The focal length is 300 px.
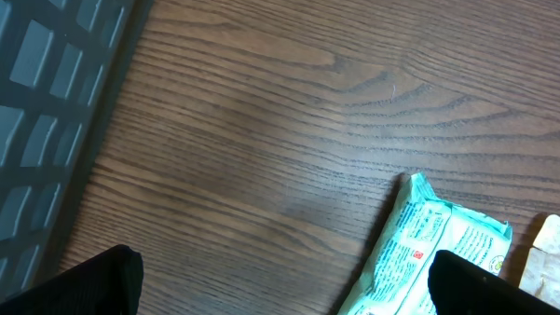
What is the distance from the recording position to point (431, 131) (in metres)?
0.215

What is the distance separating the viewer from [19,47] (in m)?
0.119

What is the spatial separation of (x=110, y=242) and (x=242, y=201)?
0.326ft

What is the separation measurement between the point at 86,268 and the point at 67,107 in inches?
4.62

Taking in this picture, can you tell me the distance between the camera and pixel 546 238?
19.8 cm

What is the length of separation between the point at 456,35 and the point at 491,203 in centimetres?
12.4

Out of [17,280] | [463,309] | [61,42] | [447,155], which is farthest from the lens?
[447,155]

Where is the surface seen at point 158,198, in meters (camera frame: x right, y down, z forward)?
(-0.087, 0.029, 0.217)

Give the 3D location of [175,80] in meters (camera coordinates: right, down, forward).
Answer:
(-0.076, -0.056, 0.222)

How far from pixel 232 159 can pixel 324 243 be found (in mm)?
88

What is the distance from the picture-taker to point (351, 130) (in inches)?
8.51

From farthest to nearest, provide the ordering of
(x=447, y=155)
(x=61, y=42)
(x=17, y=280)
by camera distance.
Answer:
(x=447, y=155) > (x=17, y=280) > (x=61, y=42)

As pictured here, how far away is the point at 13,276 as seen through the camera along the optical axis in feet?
0.516

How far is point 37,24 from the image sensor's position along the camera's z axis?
12.4cm

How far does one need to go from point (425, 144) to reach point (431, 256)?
7.7cm

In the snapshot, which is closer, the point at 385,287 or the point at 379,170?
the point at 385,287

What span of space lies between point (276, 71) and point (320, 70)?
1.25 inches

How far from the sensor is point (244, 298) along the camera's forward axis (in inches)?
8.32

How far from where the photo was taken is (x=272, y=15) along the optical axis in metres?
0.223

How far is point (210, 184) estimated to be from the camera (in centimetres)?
21.6

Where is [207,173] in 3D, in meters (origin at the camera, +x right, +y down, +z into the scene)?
(-0.052, 0.012, 0.217)

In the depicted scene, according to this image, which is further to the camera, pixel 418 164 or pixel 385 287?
pixel 418 164

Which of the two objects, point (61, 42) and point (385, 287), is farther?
point (385, 287)
